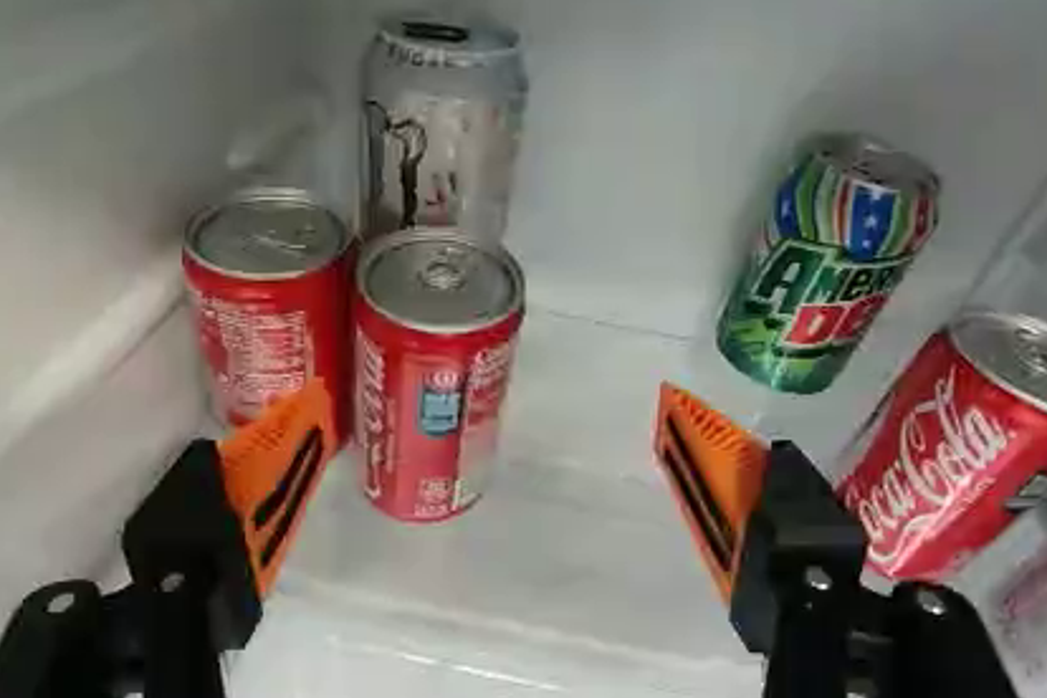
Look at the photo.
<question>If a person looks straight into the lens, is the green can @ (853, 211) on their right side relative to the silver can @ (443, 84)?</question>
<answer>no</answer>
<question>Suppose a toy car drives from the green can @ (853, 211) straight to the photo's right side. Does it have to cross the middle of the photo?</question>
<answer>no</answer>
